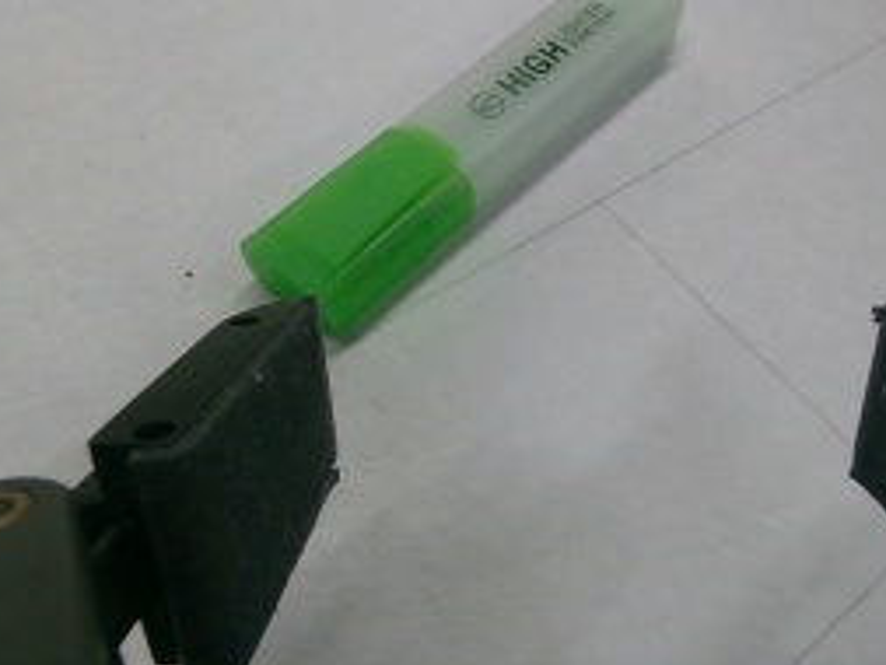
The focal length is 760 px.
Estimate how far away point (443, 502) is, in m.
0.129
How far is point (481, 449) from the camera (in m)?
0.134
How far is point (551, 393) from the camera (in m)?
0.140
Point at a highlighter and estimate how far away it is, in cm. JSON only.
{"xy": [348, 246], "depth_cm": 13.7}
